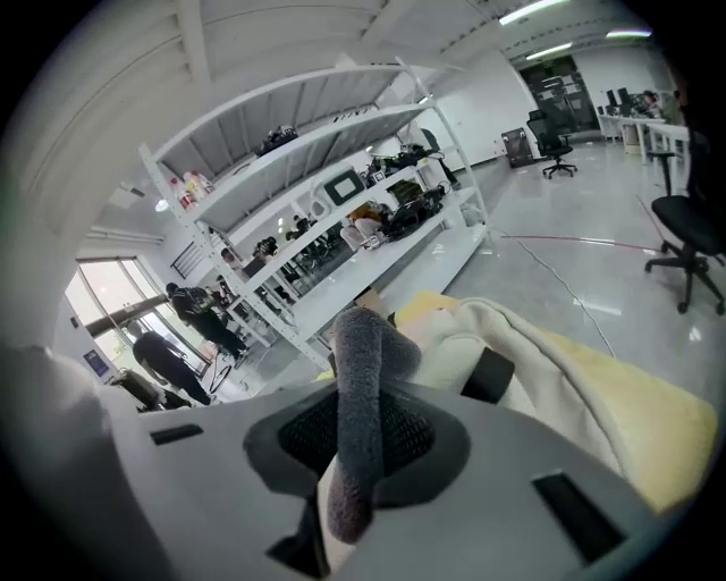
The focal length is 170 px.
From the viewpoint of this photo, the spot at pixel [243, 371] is 198.5 cm away.
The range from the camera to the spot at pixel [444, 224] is 195.4 cm.
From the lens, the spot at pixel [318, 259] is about 401.1 cm away.
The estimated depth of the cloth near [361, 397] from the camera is 8.0 cm.
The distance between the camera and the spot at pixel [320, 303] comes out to 105.5 cm.
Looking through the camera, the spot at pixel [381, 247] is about 123.2 cm away.
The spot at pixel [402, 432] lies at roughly 7.0 cm from the camera.
